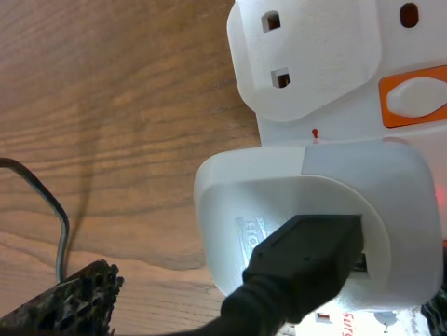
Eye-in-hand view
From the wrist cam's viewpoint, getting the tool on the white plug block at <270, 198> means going up.
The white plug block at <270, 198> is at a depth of 0.078 meters.
